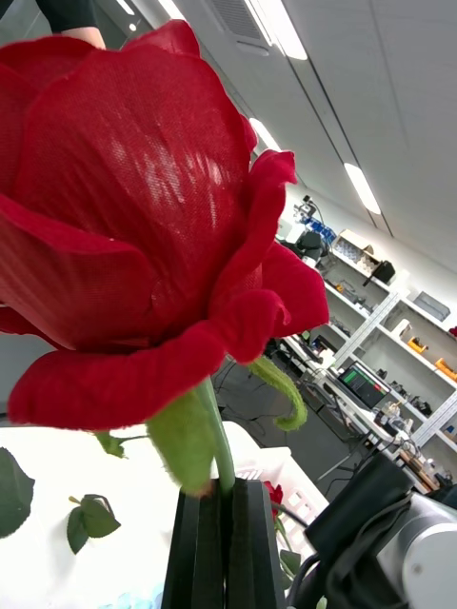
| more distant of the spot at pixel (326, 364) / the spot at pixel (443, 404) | spot at pixel (443, 404) |
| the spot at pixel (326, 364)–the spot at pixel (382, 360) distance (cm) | 261 |
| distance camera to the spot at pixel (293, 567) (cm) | 56 |
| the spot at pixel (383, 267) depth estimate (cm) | 581 |
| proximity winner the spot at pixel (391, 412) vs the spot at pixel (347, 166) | spot at pixel (391, 412) |
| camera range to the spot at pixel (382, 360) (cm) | 560 |
